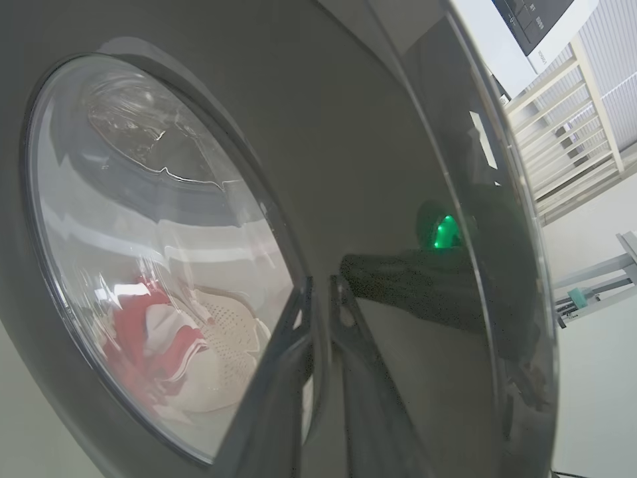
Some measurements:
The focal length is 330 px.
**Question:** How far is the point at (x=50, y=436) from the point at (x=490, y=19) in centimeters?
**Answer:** 87.0 cm

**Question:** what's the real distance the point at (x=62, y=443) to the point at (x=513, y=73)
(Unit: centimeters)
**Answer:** 89.4 cm

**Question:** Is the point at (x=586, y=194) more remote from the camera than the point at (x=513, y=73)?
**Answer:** yes

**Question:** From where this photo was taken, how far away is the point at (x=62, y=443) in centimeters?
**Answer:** 51.9 cm

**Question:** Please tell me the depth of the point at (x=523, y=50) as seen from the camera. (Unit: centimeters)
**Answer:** 38.5 cm

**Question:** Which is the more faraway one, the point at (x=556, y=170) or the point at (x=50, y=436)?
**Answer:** the point at (x=556, y=170)

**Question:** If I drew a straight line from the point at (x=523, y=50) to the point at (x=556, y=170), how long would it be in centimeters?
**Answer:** 223.8 cm

